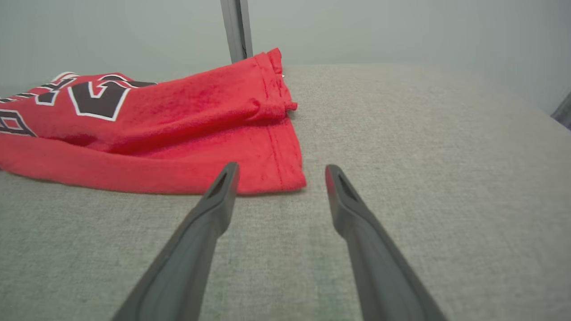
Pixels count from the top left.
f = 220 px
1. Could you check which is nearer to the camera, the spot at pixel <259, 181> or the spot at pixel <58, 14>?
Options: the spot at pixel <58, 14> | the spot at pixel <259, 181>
the spot at pixel <259, 181>
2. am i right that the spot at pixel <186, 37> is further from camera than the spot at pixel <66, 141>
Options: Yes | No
Yes
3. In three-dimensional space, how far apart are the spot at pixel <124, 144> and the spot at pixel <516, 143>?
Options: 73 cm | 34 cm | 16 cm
34 cm
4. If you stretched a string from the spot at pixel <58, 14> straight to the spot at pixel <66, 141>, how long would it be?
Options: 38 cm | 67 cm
67 cm
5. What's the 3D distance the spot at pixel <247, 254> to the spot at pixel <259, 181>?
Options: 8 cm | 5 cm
5 cm
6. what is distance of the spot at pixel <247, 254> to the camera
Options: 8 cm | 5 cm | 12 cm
12 cm
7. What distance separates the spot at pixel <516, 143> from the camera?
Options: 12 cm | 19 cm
19 cm
